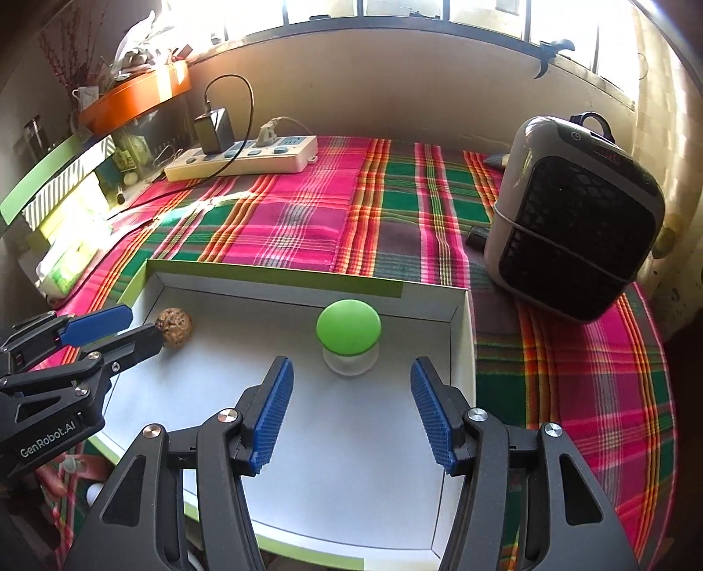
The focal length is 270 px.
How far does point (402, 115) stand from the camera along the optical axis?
15.28 inches

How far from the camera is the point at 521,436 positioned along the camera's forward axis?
6.6 centimetres

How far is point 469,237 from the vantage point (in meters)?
0.216

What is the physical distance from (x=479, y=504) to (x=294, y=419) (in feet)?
0.376

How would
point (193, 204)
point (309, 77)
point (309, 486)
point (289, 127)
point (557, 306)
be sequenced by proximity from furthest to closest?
point (289, 127) → point (309, 77) → point (193, 204) → point (557, 306) → point (309, 486)

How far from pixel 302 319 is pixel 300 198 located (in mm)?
152

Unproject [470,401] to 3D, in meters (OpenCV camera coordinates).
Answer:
(0.055, 0.049, 0.107)

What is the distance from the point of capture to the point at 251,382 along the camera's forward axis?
151 millimetres

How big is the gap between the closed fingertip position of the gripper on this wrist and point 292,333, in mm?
57

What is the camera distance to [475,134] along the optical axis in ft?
1.228

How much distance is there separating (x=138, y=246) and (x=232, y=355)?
0.715 feet

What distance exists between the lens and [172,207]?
29.3 cm

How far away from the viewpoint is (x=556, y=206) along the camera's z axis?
0.375 ft

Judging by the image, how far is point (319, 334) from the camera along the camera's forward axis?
0.136 m

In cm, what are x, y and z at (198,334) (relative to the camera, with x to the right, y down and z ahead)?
(-10.8, 2.9, 17.1)

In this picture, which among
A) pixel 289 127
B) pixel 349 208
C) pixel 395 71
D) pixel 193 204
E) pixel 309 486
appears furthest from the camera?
pixel 289 127

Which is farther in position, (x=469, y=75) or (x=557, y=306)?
(x=469, y=75)

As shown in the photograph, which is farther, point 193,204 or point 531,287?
point 193,204

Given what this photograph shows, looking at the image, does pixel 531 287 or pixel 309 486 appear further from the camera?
pixel 531 287

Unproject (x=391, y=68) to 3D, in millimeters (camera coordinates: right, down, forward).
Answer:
(68, -372, 326)

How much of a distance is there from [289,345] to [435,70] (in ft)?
1.489

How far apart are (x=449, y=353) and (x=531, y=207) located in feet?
0.334

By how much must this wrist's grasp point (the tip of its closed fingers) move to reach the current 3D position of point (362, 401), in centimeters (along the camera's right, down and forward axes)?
(0.6, 2.3, 1.3)

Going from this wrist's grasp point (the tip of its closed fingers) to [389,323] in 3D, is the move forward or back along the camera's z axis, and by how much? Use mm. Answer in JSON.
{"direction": "forward", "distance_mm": 41}

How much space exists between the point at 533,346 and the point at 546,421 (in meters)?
0.055

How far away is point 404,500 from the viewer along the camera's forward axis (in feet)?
0.350

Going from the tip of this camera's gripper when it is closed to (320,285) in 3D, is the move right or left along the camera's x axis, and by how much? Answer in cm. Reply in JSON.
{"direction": "left", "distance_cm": 1.9}
